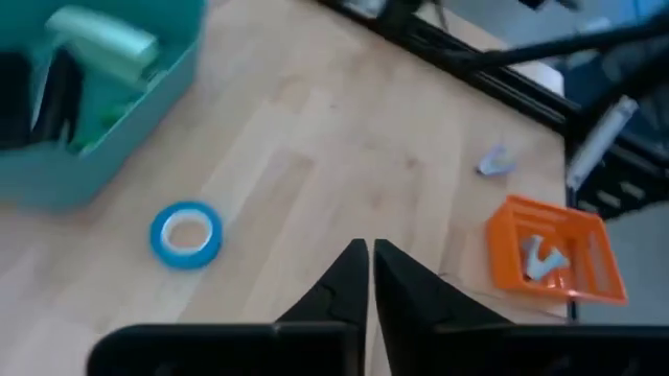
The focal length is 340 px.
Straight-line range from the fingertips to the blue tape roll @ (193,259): 24.2 centimeters.
